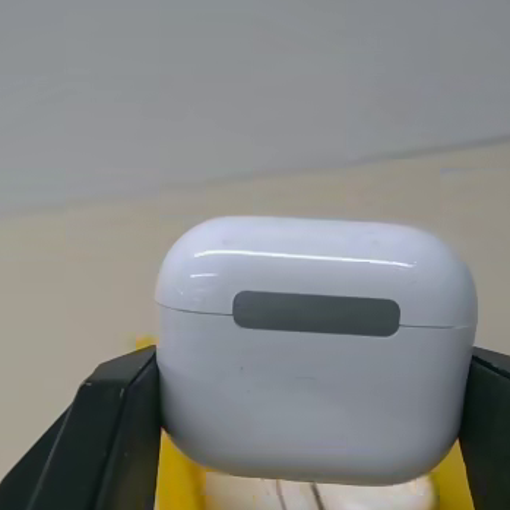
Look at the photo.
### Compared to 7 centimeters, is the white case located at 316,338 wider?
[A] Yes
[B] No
[B] No

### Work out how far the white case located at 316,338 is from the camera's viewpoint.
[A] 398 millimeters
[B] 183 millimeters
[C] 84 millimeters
[C] 84 millimeters

